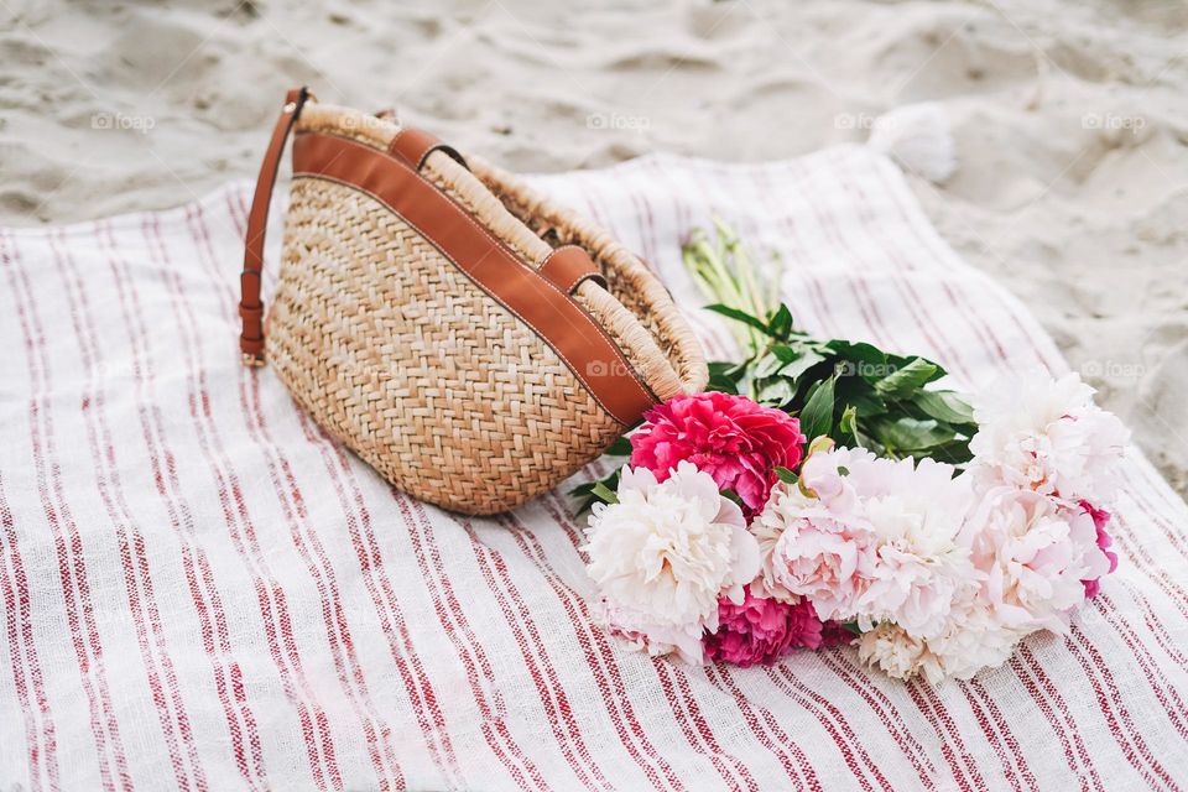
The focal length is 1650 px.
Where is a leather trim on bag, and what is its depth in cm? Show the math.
Position in the image: (484, 266)
Edges: (301, 133), (655, 402)
Size in pixels = √((655 - 301)² + (402 - 133)²) = 445 px
True size ≈ 34.2 cm
Distance = focal length × true size / size in pixels = 1650 × 34.2 / 445 = 126.8 cm
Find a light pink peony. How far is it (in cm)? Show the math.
Position in the image: (667, 558)
Edges: (660, 652), (682, 462)
Size in pixels = √((682 - 660)² + (652 - 462)²) = 191 px
True size ≈ 13.1 cm
Distance = focal length × true size / size in pixels = 1650 × 13.1 / 191 = 113.2 cm
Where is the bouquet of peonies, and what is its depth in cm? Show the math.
Position in the image: (850, 505)
Edges: (576, 490), (1106, 512)
Size in pixels = √((1106 - 576)² + (512 - 490)²) = 530 px
True size ≈ 36.9 cm
Distance = focal length × true size / size in pixels = 1650 × 36.9 / 530 = 114.9 cm
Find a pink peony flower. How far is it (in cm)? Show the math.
Position in the image: (720, 442)
Edges: (635, 432), (801, 454)
Size in pixels = √((801 - 635)² + (454 - 432)²) = 167 px
True size ≈ 11.7 cm
Distance = focal length × true size / size in pixels = 1650 × 11.7 / 167 = 115.6 cm
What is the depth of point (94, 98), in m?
1.792
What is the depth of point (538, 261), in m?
1.264
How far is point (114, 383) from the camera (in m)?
1.415
